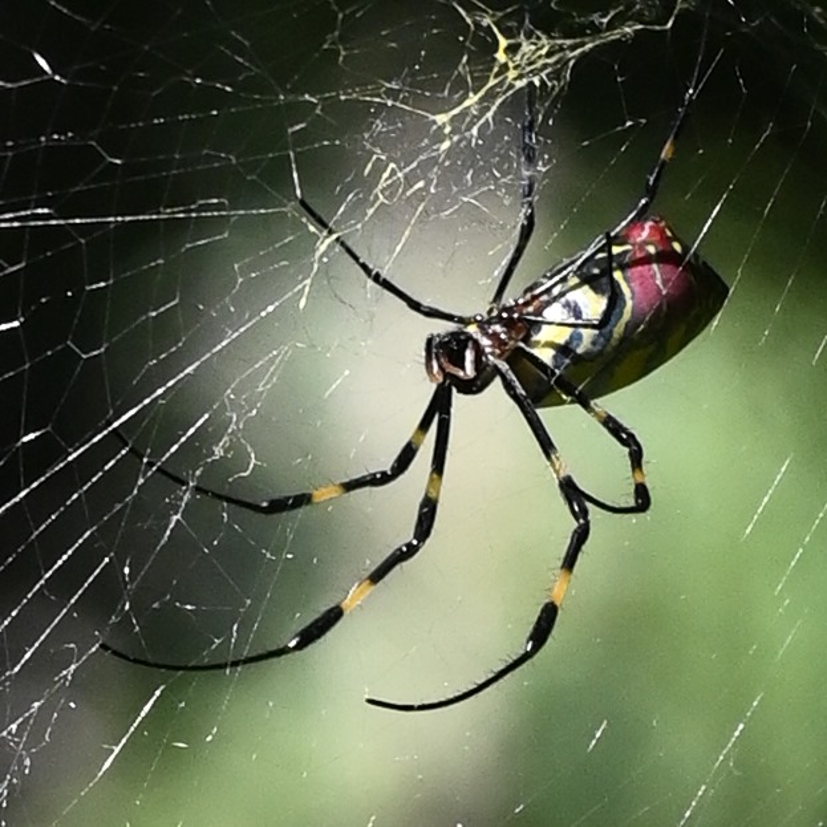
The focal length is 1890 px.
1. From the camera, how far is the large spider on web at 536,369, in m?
0.182 meters
